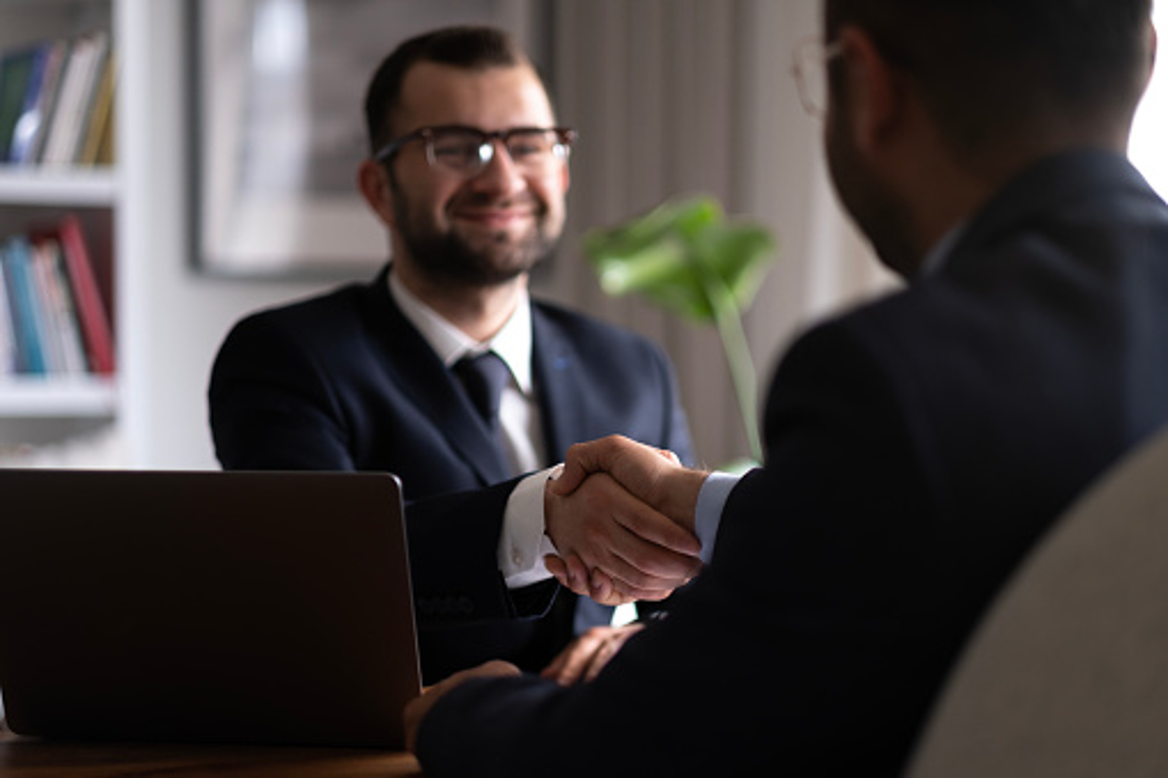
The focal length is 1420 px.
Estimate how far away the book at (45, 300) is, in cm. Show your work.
Edge pixels: (35, 243), (57, 373)
Real size ≈ 30.6 cm
Size in pixels = √((57 - 35)² + (373 - 243)²) = 132 px
Depth = focal length · real size / size in pixels = 1420 · 30.6 / 132 = 329.2 cm
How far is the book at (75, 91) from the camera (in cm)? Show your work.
Edge pixels: (95, 33), (55, 165)
Real size ≈ 32.2 cm
Size in pixels = √((95 - 55)² + (165 - 33)²) = 138 px
Depth = focal length · real size / size in pixels = 1420 · 32.2 / 138 = 331.3 cm
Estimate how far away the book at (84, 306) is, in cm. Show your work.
Edge pixels: (67, 217), (106, 375)
Real size ≈ 38.3 cm
Size in pixels = √((106 - 67)² + (375 - 217)²) = 163 px
Depth = focal length · real size / size in pixels = 1420 · 38.3 / 163 = 333.7 cm
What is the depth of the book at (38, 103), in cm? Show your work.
Edge pixels: (56, 41), (16, 163)
Real size ≈ 29.8 cm
Size in pixels = √((56 - 16)² + (163 - 41)²) = 128 px
Depth = focal length · real size / size in pixels = 1420 · 29.8 / 128 = 330.6 cm
